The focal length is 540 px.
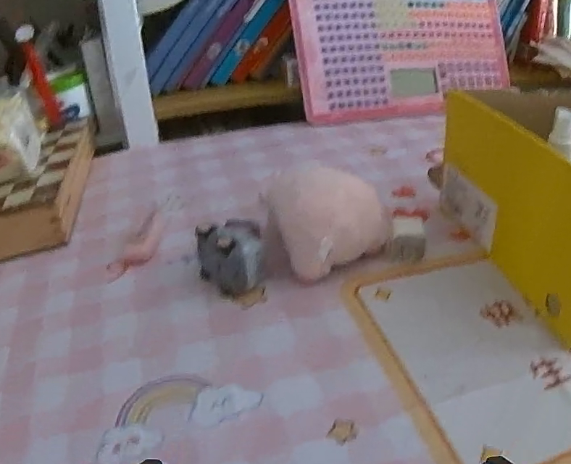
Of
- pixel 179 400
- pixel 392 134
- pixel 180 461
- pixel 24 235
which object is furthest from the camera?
pixel 392 134

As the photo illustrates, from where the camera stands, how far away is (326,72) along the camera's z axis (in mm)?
706

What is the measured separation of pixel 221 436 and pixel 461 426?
138 millimetres

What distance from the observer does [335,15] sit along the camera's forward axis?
2.297 ft

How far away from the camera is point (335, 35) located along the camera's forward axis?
0.703 metres

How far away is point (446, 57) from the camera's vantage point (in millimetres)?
733

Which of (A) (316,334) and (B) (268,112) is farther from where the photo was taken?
(B) (268,112)

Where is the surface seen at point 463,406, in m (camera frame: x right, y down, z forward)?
(0.105, 0.100, 0.294)

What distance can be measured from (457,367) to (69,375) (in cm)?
26.0

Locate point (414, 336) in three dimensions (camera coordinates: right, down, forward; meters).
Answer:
(0.086, 0.068, 0.350)

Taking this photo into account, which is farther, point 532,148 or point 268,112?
point 268,112

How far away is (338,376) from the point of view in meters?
0.323

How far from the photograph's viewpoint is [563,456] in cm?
25.3

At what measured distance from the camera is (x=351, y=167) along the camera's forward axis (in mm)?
592

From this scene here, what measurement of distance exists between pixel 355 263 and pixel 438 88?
417mm

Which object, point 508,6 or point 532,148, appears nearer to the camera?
point 532,148

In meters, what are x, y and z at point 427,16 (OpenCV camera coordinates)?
(0.195, -0.319, 0.722)

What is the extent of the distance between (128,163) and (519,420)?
1.765ft

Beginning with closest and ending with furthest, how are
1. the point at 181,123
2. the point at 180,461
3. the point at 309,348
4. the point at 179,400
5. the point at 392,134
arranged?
the point at 180,461 < the point at 179,400 < the point at 309,348 < the point at 392,134 < the point at 181,123

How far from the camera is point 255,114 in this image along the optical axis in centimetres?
79.9

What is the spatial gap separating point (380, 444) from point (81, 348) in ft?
0.727

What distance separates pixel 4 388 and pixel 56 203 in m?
0.197

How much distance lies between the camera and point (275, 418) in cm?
29.8
